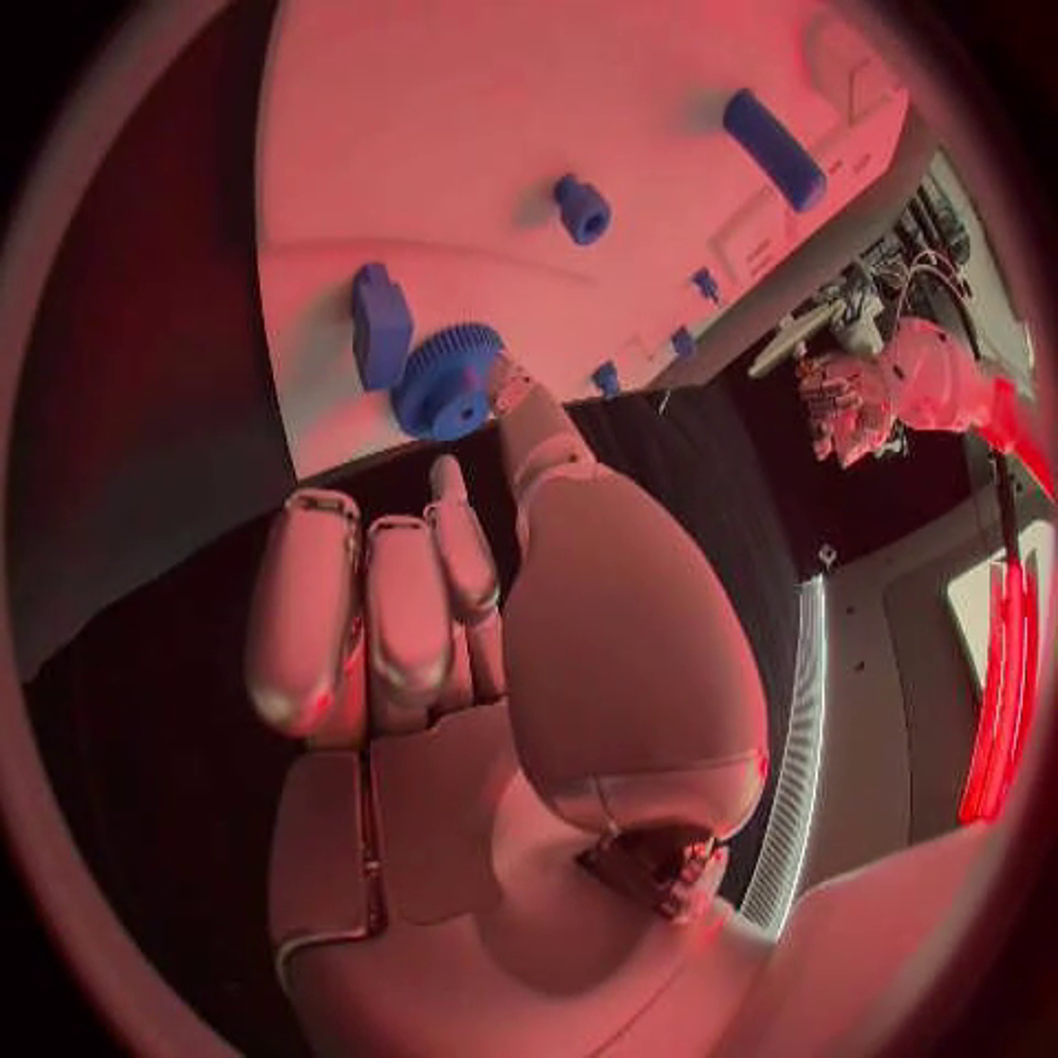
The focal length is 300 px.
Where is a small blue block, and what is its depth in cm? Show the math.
Location: (384, 320)
Edges: (383, 267), (383, 389)
Size in pixels = 389 − 267 = 122 px
Real size ≈ 3.1 cm
Distance = focal length × real size ÷ size in pixels = 300 × 3.1 ÷ 122 = 7.6 cm
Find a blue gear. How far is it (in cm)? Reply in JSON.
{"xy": [441, 395], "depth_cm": 12.5}
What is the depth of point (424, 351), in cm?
11.4
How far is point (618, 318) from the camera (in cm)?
17.7
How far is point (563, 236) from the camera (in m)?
0.09
